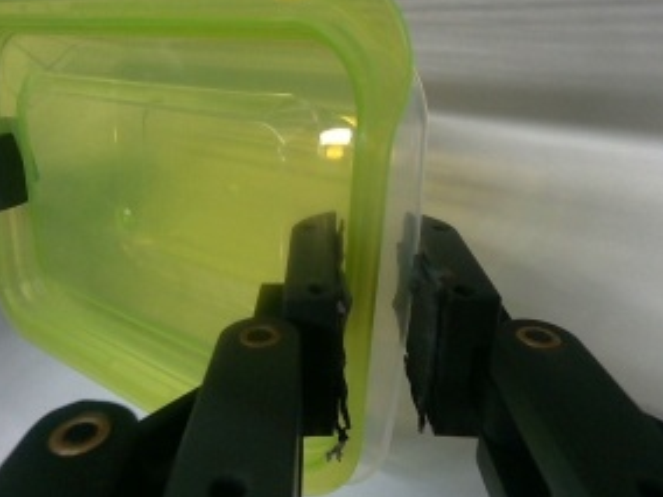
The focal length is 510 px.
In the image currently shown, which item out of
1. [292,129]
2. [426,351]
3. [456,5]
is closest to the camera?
[426,351]

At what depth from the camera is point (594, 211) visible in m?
0.146

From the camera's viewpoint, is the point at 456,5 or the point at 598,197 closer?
the point at 598,197

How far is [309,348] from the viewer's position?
76mm

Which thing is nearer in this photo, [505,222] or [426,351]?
[426,351]

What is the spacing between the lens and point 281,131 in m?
0.130

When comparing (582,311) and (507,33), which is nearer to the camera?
(582,311)

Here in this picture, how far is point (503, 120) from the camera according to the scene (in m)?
0.170

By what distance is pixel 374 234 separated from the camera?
87mm

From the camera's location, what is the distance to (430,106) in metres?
0.184

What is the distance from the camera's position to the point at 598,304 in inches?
5.32

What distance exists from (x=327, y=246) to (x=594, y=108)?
11.8cm

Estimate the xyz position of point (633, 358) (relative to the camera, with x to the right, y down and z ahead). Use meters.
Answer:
(0.075, 0.027, 0.127)

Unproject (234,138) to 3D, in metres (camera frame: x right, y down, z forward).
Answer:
(-0.027, -0.031, 0.141)

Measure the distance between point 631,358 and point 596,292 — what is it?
0.060ft

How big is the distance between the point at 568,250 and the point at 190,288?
114 mm

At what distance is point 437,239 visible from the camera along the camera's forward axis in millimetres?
91

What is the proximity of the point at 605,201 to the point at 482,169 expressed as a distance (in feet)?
0.123

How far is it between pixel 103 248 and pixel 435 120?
12.5cm

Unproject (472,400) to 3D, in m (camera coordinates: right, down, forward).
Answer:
(0.021, 0.023, 0.077)

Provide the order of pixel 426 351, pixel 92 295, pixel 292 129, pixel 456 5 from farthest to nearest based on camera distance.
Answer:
pixel 456 5 > pixel 92 295 > pixel 292 129 > pixel 426 351

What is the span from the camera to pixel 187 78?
144 mm

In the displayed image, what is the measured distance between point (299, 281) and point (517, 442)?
0.122 ft
